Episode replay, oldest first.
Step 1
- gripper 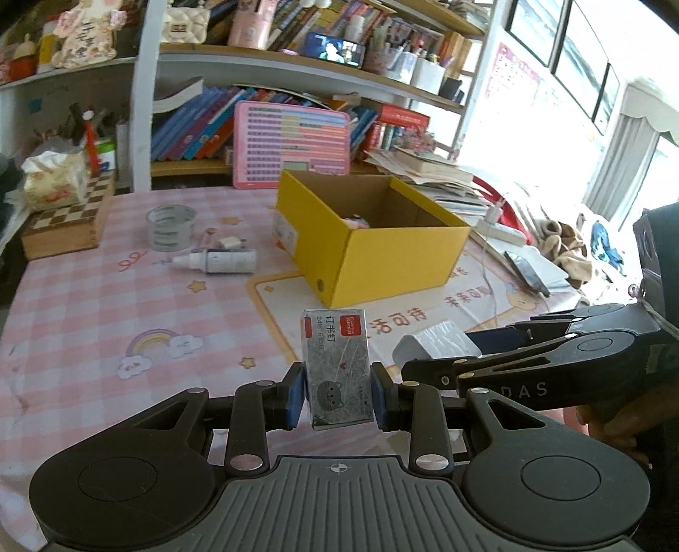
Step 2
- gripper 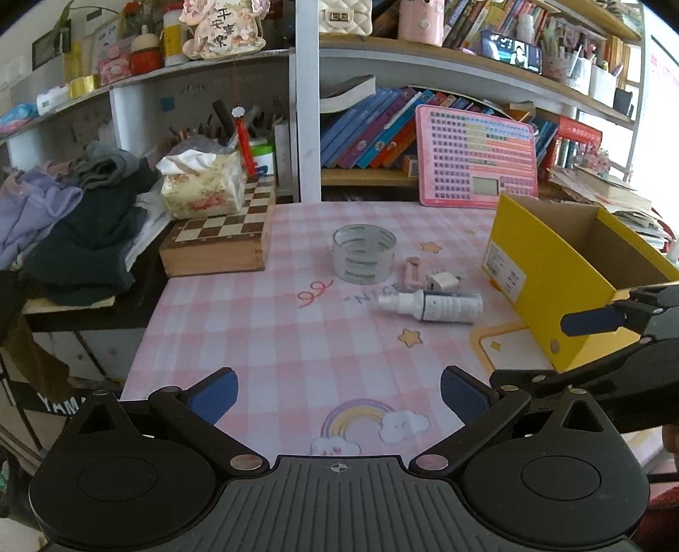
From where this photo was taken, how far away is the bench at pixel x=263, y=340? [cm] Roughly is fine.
31
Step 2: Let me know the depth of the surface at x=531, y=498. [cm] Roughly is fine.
4
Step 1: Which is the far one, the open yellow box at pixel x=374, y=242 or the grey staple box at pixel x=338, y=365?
open yellow box
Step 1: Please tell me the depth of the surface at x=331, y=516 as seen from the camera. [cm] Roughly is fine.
5
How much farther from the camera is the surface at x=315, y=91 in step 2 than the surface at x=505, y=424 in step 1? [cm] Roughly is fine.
39
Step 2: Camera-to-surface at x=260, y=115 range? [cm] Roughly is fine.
68
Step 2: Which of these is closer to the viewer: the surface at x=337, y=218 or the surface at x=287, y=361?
surface at x=287, y=361
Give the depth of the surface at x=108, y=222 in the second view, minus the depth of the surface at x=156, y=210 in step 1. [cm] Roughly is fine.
-8
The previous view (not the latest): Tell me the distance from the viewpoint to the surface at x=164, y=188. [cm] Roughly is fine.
64
